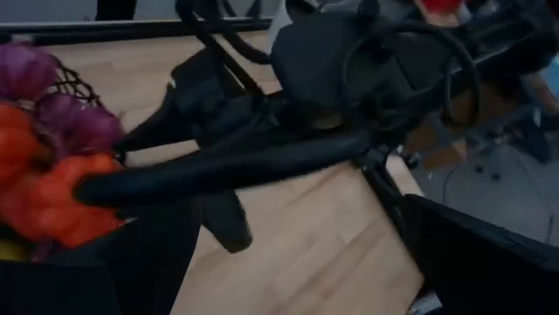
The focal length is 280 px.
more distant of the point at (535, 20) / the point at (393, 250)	point at (393, 250)
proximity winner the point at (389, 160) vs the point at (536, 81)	point at (389, 160)
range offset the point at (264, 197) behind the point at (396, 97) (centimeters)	34.4
